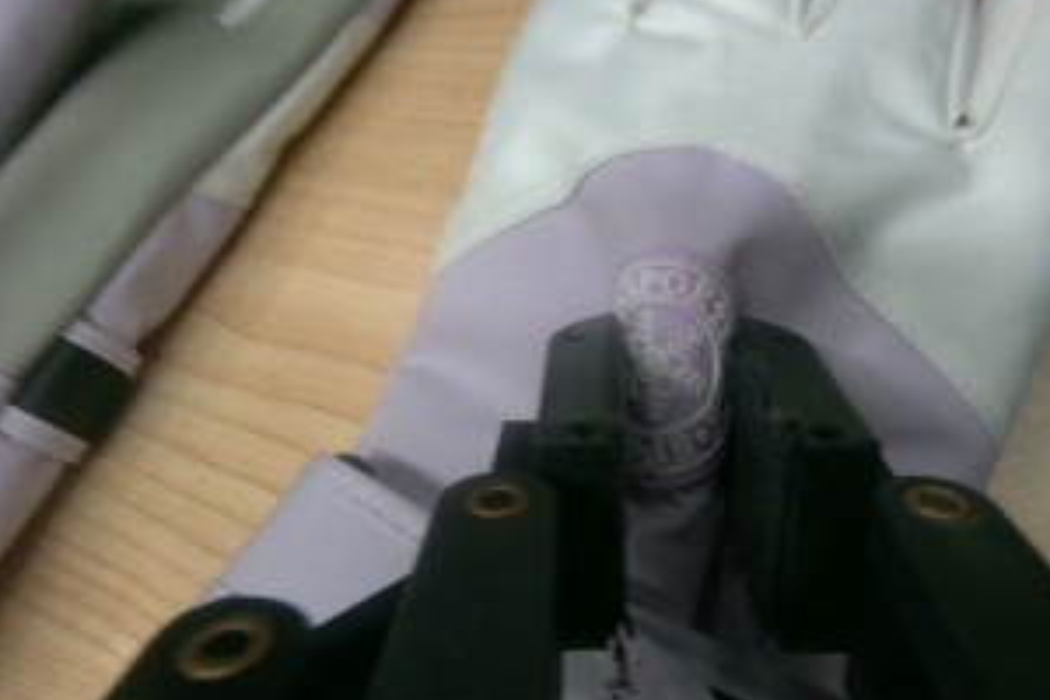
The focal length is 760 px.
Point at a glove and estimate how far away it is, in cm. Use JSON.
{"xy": [120, 68], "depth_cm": 17.8}
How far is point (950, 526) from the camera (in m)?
0.066
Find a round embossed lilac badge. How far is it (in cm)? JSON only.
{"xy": [673, 288], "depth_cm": 9.7}
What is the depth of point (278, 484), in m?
0.152
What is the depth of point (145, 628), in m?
0.144
